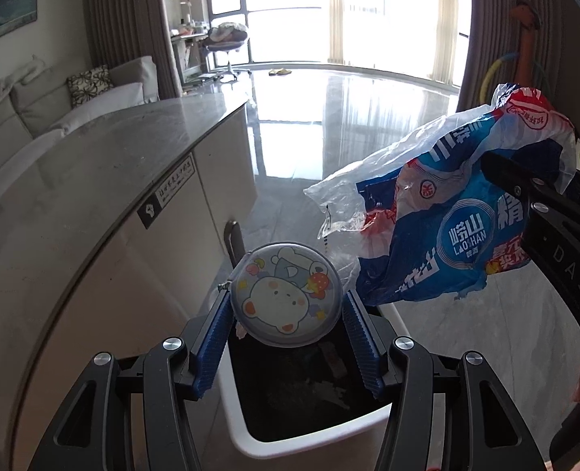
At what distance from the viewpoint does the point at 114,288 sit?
202 mm

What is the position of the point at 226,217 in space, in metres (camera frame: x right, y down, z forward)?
(-0.117, -0.033, 0.448)

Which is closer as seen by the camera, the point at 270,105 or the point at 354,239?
the point at 354,239

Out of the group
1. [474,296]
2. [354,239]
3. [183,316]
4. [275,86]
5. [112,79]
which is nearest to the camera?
[354,239]

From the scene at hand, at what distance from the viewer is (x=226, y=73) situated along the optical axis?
2784mm

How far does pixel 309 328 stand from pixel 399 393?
0.180ft

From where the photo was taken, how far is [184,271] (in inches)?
13.35

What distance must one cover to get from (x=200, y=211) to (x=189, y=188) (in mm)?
51

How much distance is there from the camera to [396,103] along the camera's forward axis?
1819 mm

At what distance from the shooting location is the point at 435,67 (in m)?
2.440

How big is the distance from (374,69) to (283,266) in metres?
3.670

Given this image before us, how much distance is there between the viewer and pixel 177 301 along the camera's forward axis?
1.069 feet

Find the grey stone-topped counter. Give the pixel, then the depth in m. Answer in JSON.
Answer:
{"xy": [83, 177], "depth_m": 0.281}

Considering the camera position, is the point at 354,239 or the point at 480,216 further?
the point at 354,239

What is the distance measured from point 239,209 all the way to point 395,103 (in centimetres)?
200.6

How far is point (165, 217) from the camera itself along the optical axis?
276mm

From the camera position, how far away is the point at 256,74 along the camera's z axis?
109.07 inches

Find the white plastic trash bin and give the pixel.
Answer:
[310, 431]

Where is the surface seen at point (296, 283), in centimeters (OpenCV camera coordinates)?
(0.3, 2.3, 11.6)
